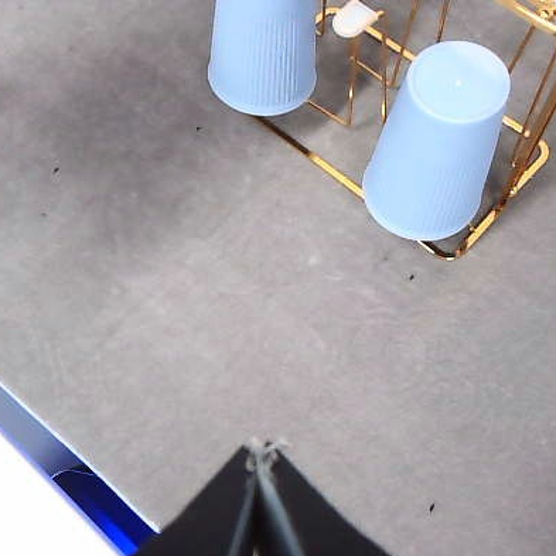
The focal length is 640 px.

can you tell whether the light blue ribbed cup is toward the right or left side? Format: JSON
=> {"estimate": "right"}
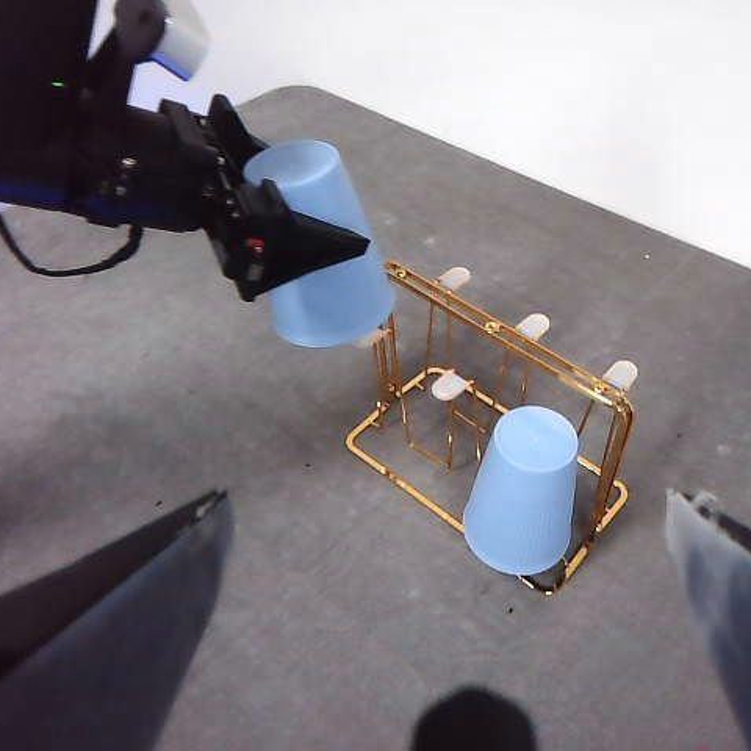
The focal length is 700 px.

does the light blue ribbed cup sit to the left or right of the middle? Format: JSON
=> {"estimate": "right"}
